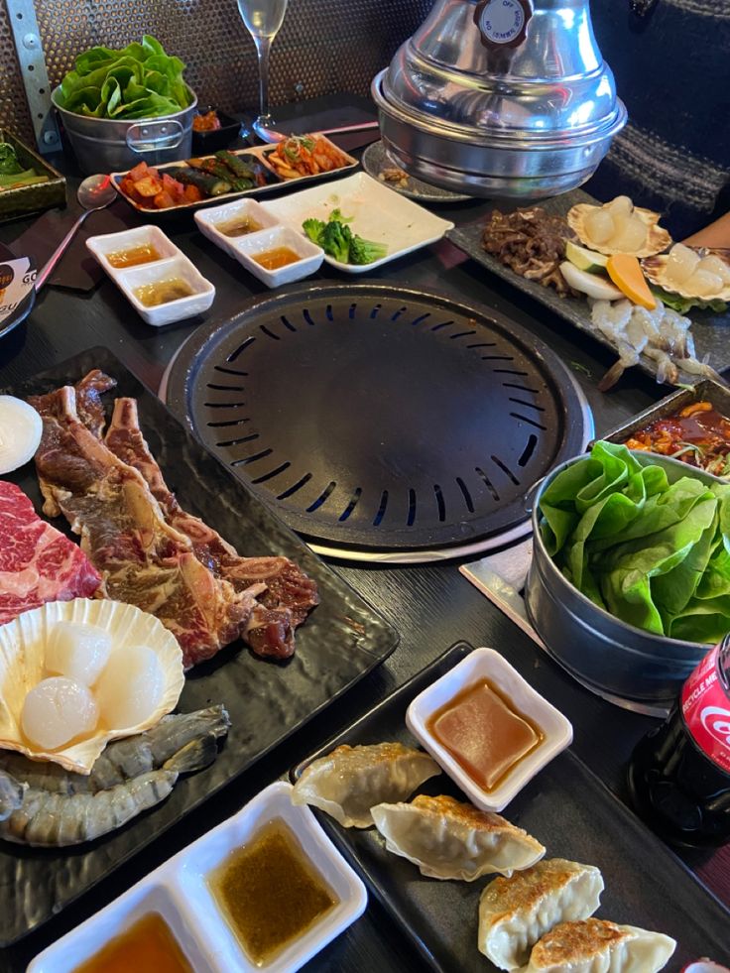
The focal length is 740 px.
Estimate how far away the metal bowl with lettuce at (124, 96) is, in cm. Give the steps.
Opposite edges: (53, 104), (197, 104)
True size: about 17.2 cm
Size in the image = 197 - 53 = 144 px
Depth = focal length * true size / size in the image = 740 * 17.2 / 144 = 88.4 cm
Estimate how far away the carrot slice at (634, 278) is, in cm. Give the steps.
Opposite edges: (621, 253), (646, 309)
True size: about 6.4 cm
Size in the image = sqrt((646 - 621)^2 + (309 - 253)^2) = 61 px
Depth = focal length * true size / size in the image = 740 * 6.4 / 61 = 77.6 cm
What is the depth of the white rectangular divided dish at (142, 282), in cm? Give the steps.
Opposite edges: (121, 231), (191, 318)
True size: about 11.2 cm
Size in the image = sqrt((191 - 121)^2 + (318 - 231)^2) = 112 px
Depth = focal length * true size / size in the image = 740 * 11.2 / 112 = 74.0 cm
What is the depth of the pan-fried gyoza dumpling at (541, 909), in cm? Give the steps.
Opposite edges: (480, 952), (595, 867)
True size: about 6.9 cm
Size in the image = sqrt((595 - 480)^2 + (952 - 867)^2) = 143 px
Depth = focal length * true size / size in the image = 740 * 6.9 / 143 = 35.7 cm
